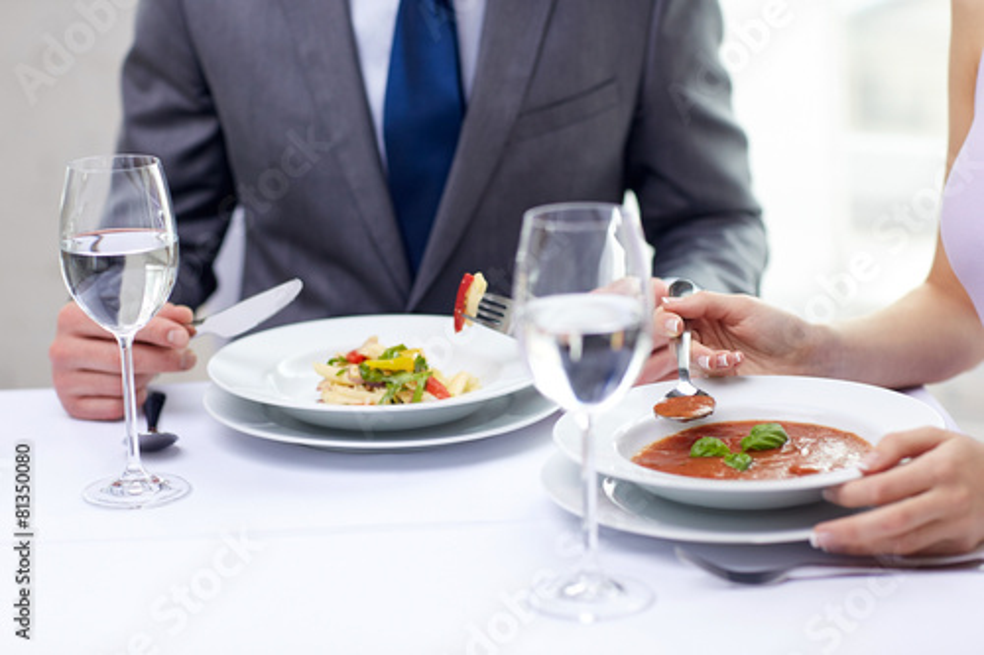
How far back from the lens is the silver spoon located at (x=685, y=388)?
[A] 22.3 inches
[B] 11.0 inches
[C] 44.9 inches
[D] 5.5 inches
[C] 44.9 inches
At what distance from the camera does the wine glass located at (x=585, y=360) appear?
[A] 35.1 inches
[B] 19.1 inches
[A] 35.1 inches
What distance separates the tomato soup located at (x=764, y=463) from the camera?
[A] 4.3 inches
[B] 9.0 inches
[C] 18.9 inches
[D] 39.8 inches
[D] 39.8 inches
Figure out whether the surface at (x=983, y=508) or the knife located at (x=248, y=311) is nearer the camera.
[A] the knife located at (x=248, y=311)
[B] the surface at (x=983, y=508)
[B] the surface at (x=983, y=508)
